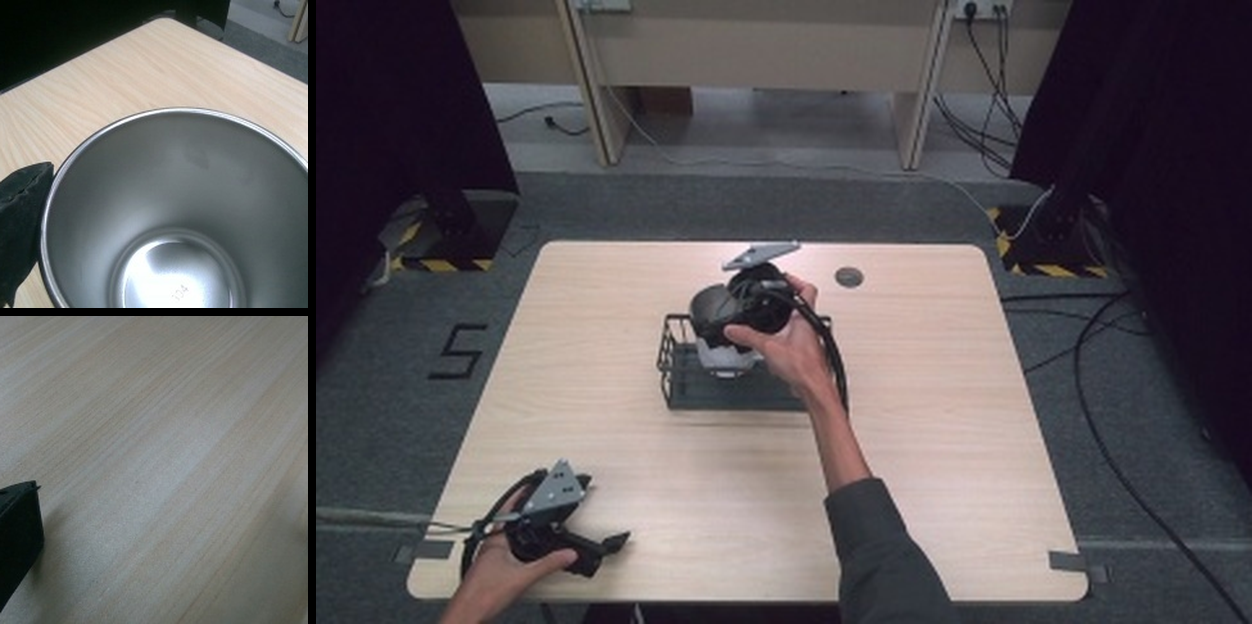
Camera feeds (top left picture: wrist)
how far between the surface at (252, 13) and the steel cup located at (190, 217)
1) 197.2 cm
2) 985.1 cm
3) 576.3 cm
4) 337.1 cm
1)
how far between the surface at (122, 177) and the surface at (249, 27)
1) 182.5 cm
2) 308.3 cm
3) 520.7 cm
1)
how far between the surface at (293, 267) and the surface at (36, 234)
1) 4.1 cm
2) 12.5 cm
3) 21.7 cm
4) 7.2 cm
4)
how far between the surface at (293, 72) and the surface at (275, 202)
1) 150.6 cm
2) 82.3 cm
1)
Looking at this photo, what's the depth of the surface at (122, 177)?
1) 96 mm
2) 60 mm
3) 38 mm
1)
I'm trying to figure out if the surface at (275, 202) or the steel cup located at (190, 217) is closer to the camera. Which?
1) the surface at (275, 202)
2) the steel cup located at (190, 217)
1)
